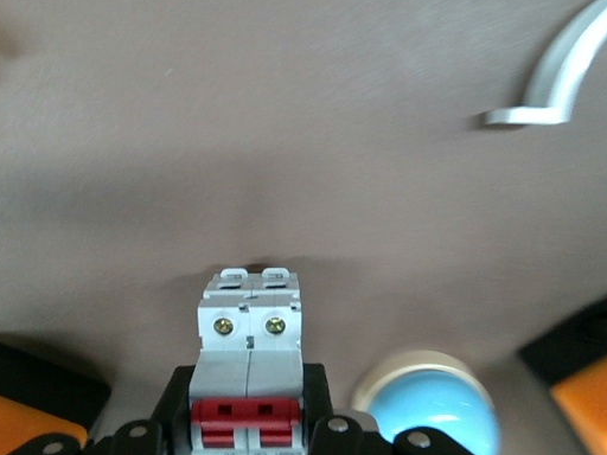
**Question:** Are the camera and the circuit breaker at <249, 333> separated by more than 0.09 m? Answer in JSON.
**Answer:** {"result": true}

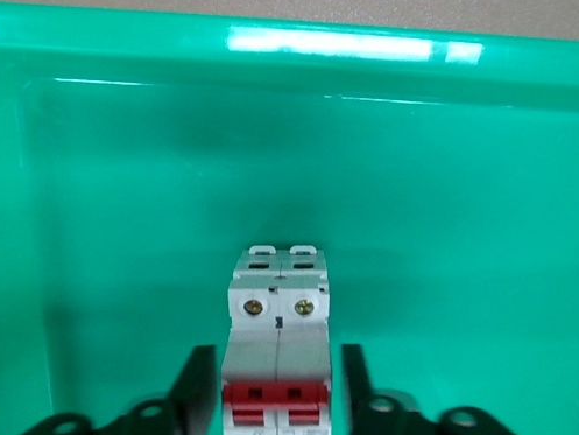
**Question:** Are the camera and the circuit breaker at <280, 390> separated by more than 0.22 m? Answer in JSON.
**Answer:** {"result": false}

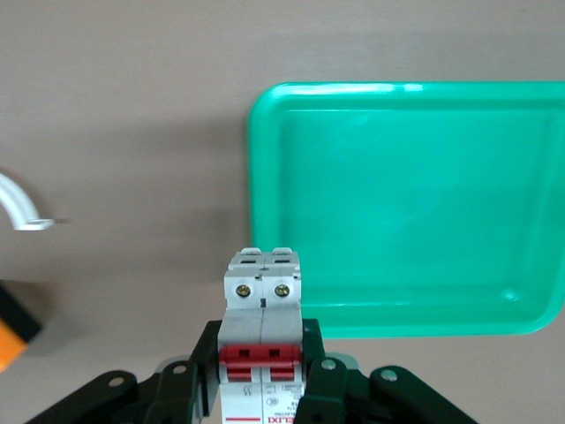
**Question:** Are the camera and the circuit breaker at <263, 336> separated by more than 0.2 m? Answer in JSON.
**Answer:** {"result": false}

